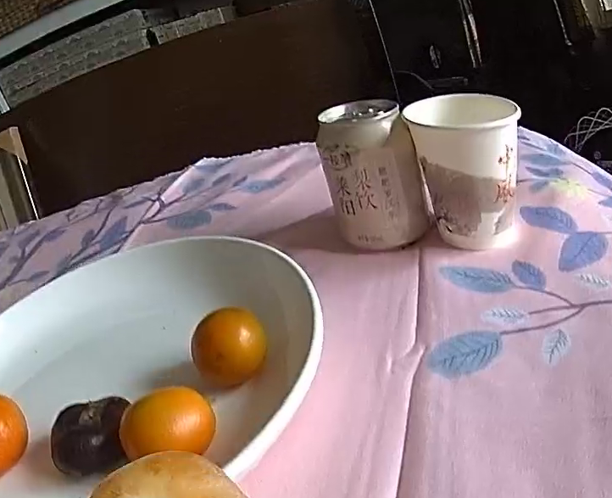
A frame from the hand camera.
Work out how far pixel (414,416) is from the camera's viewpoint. about 216 mm
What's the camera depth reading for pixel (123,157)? about 1162 mm
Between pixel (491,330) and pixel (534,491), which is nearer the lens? pixel (534,491)
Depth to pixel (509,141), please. about 287 mm
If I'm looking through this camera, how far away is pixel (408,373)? about 241 mm
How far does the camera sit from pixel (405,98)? about 1030 mm
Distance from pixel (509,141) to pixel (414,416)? about 170 mm
